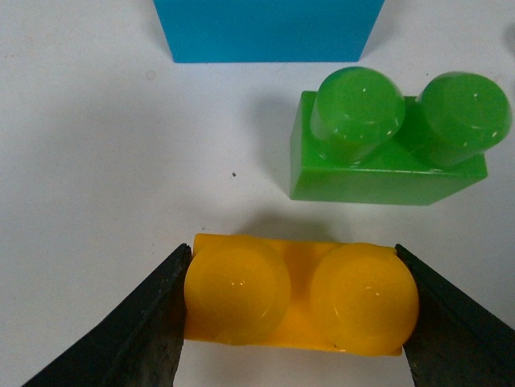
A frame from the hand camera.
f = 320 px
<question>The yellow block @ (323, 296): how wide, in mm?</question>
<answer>Somewhere near 29 millimetres.</answer>
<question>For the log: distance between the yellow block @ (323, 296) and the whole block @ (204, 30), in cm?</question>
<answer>Approximately 12.4 centimetres.</answer>
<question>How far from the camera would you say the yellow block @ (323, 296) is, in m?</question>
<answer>Depth: 0.078 metres.</answer>
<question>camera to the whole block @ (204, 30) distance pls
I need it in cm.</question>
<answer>Roughly 14.2 centimetres from the viewpoint.</answer>
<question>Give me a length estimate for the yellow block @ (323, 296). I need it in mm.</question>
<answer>I'd put the yellow block @ (323, 296) at 56 millimetres.</answer>
